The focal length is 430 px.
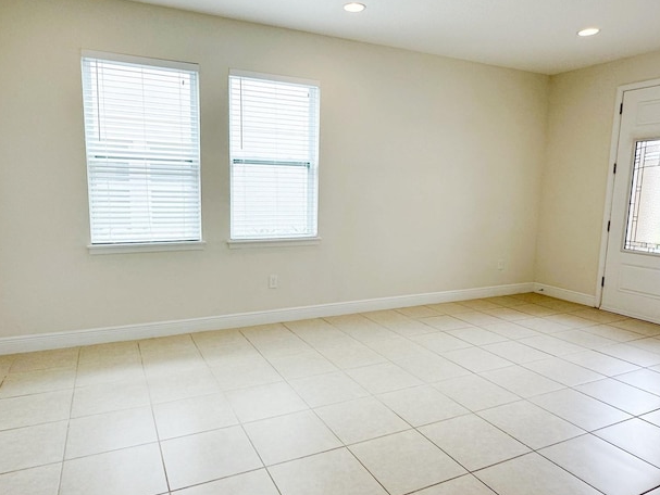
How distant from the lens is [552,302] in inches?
199

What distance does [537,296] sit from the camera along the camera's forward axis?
209 inches

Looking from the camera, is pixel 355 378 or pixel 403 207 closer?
pixel 355 378

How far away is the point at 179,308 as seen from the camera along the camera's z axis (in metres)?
3.65

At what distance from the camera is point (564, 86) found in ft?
16.7

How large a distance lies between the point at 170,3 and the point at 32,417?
2.94 m

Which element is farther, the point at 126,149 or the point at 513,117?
the point at 513,117

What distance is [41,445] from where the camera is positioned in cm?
206

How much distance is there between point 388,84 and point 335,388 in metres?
2.98

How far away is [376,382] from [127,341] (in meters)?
2.03

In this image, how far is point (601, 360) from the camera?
3303mm

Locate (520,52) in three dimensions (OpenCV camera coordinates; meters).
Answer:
(1.91, -1.96, 4.35)

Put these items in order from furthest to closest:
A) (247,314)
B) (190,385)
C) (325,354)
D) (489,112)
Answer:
(489,112), (247,314), (325,354), (190,385)

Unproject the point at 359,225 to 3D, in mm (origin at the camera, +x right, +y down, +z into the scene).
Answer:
(292, -222, 4324)

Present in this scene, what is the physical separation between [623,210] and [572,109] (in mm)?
1324

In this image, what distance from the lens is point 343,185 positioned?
4.17 meters

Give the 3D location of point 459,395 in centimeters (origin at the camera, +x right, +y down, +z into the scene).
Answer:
(80, 91, 268)

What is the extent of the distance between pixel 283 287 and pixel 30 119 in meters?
2.34

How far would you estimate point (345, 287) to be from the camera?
4344 mm

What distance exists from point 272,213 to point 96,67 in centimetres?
175

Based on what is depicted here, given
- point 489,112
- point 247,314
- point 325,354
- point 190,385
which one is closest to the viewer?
point 190,385

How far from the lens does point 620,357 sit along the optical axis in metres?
3.38

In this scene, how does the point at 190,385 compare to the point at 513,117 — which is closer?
the point at 190,385
